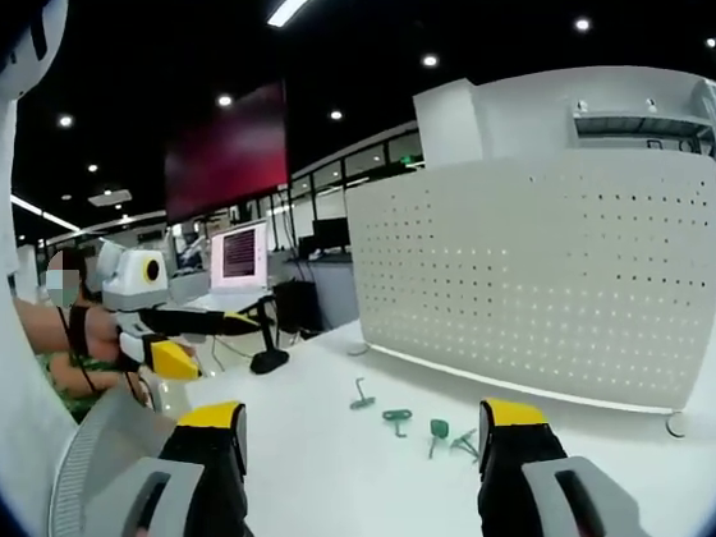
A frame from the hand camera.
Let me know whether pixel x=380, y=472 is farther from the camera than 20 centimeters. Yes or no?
yes
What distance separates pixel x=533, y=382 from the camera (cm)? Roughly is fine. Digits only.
34
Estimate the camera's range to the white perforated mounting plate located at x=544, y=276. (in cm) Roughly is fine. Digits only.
32
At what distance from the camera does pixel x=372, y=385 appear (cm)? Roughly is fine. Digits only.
47
